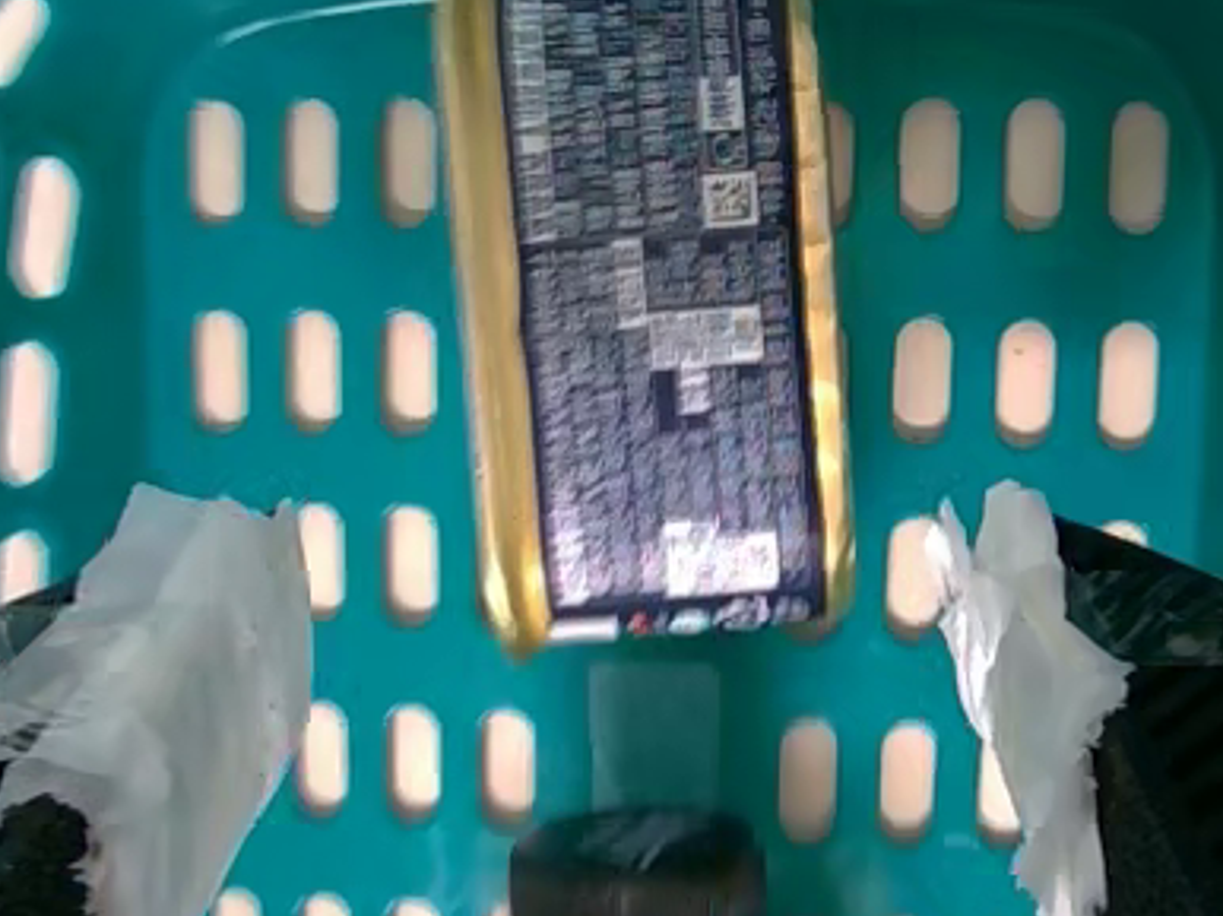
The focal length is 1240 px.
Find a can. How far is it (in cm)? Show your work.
Location: (673, 299)
Edge pixels: (463, 312), (830, 286)
Size in the image = √((830 - 463)² + (312 - 286)²) = 368 px
Real size ≈ 5.2 cm
Distance from the camera = focal length × real size / size in the image = 1240 × 5.2 / 368 = 17.5 cm
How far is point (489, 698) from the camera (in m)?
0.225
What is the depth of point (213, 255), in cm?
21.8
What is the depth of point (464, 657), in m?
0.224
